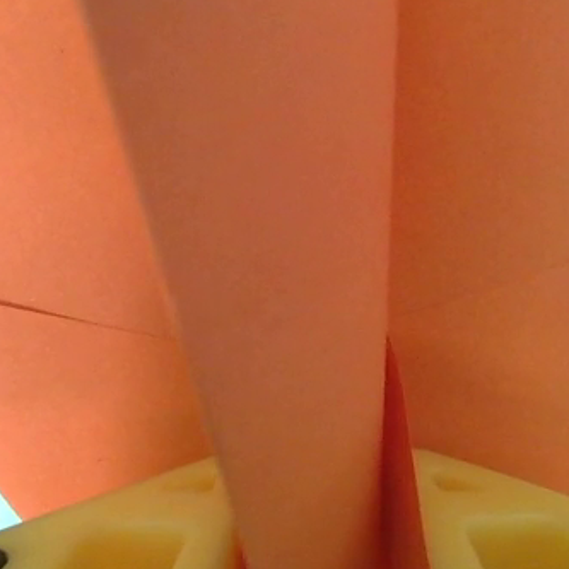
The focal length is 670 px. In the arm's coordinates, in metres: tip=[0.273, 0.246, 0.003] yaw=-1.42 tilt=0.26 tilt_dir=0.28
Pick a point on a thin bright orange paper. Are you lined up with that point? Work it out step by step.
Thin bright orange paper: at (518, 173)
Going straight down, the gripper lands at: (327, 478)
Error right in the image ≈ 0.024 m
Error up in the image ≈ 0.043 m
Image right, in the arm's axes = (cos(yaw), sin(yaw)) = (cos(-1.42), sin(-1.42)) = (0.150, -0.989)
Image up, in the arm's axes = (-sin(yaw), cos(yaw)) = (0.989, 0.150)
Move = error right × image right + error up × image up = 0.024 × (0.150, -0.989) + 0.043 × (0.989, 0.150) = (0.046, -0.017) m
Goal = tip + move = (0.273, 0.246) + (0.046, -0.017) = (0.319, 0.229) m
Distance to move = √(0.046² + (-0.017)²) = 0.049 m
Lined up (within 0.02 m)? 0.049 ≥ 0.02, so no
